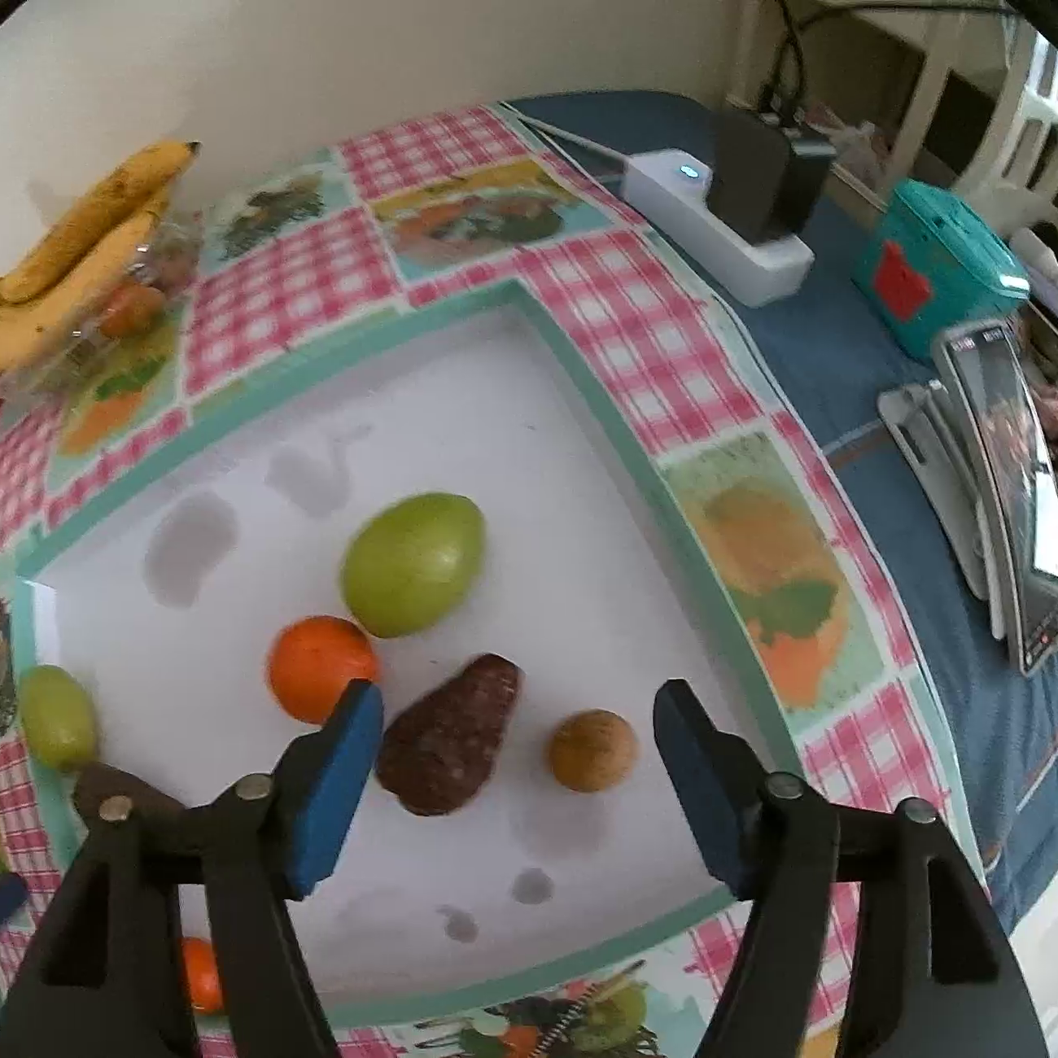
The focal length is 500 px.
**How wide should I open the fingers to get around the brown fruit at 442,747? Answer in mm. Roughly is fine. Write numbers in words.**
Thirty millimetres

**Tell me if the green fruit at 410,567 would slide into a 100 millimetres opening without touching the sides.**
Yes

